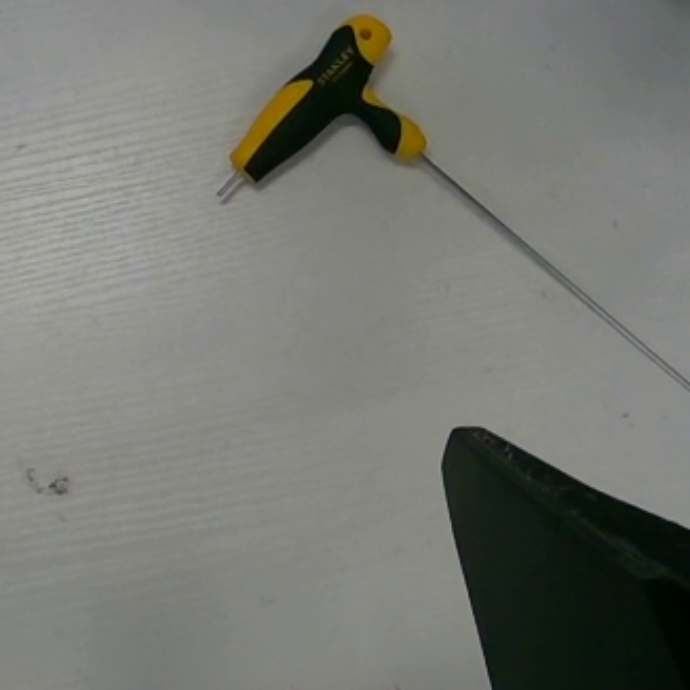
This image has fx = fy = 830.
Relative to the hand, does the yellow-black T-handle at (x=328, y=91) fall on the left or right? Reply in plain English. The lateral correction needed for the yellow-black T-handle at (x=328, y=91) is to the right.
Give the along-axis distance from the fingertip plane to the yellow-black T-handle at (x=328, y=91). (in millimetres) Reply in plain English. In the pointing direction, the distance still to close between the jaws and the yellow-black T-handle at (x=328, y=91) is 184 millimetres.
